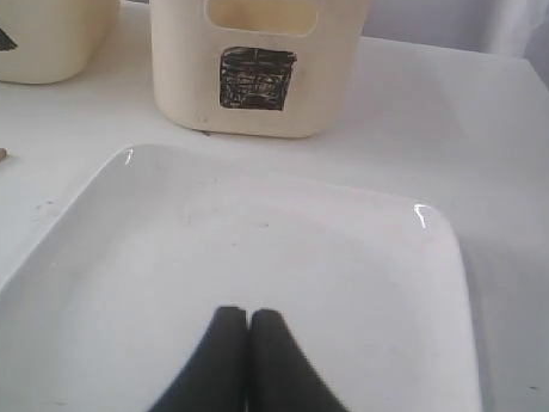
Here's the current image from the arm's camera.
Estimate how far the spot at pixel x=506, y=51 lies from the spot at pixel x=272, y=243 in the physical scene. Report lengths in millimetres. Leave out the unit.
Answer: 528
Tell me the distance between the camera and the spot at pixel x=361, y=26. Report lengths in millimetres. Leave out the unit.
Answer: 430
Please identify which of the spot at pixel x=11, y=264 and the spot at pixel x=506, y=51 is nearest the camera.
Answer: spot at pixel x=11, y=264
Give me the depth of the spot at pixel x=272, y=243. Report lengths in millimetres. Leave out the unit.
Answer: 383
Camera-to-spot at pixel x=12, y=94 range (millimetres)? Leave out the unit.
Answer: 491
